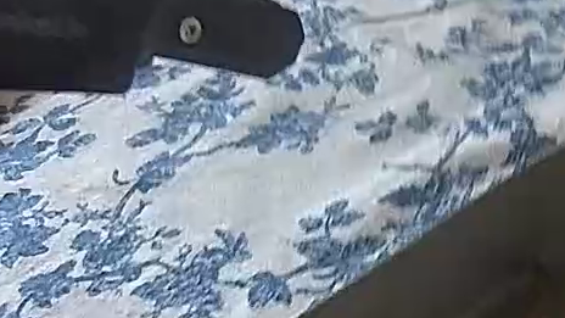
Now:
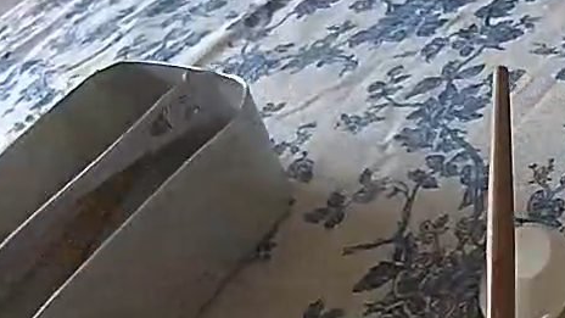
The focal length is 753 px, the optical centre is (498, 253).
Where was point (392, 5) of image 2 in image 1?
out of view
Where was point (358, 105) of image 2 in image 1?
out of view
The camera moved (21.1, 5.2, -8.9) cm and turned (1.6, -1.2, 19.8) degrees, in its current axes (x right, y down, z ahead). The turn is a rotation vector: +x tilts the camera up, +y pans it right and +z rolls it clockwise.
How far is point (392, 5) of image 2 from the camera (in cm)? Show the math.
In image 1: out of view, so can't triangulate
Depth: about 41.9 cm
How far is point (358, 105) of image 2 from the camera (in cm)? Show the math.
In image 1: out of view, so can't triangulate
Depth: about 34.9 cm
